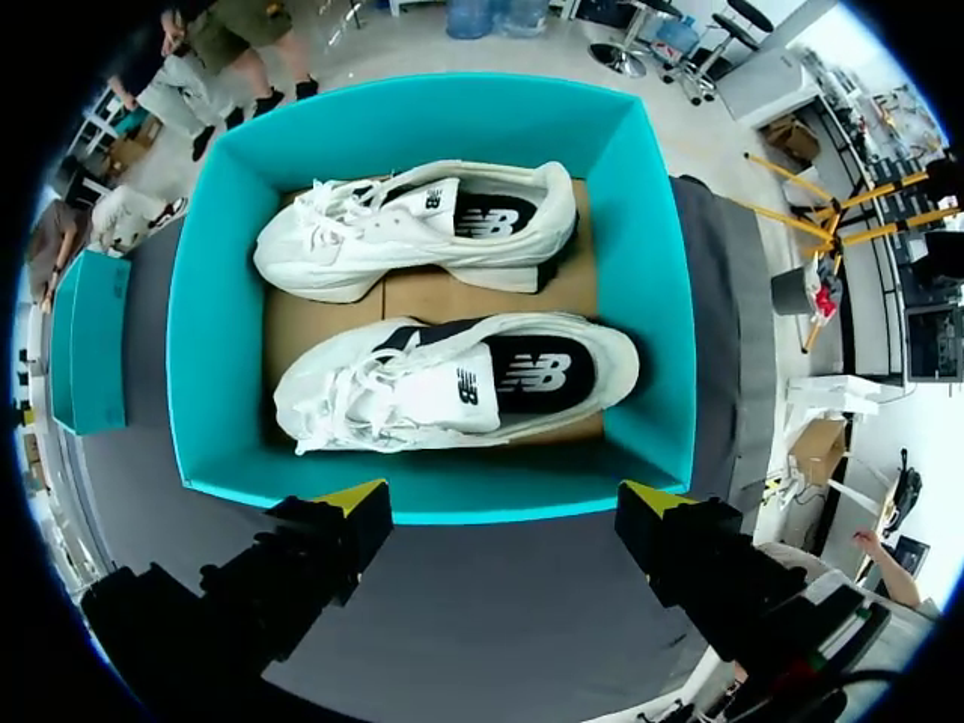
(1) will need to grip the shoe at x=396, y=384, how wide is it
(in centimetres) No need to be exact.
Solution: Approximately 8cm.
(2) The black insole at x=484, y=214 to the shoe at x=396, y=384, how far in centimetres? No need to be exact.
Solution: Approximately 16cm.
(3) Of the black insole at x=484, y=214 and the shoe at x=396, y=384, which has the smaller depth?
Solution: The shoe.
